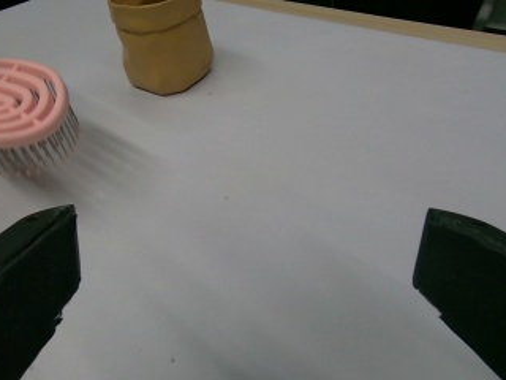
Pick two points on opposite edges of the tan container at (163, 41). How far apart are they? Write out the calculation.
True size ≈ 7.5 cm
Edge pixels: (122, 51), (207, 31)
Size in pixels = √((207 - 122)² + (51 - 31)²) = 87 px
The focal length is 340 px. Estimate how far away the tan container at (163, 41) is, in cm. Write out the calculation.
Distance = focal length · true size / size in pixels = 340 · 7.5 / 87 = 29.3 cm
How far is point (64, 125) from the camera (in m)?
0.201
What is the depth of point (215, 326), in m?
0.162
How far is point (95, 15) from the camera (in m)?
0.476
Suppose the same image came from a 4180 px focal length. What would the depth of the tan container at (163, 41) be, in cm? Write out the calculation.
Distance = focal length · true size / size in pixels = 4180 · 7.5 / 87 = 360.3 cm
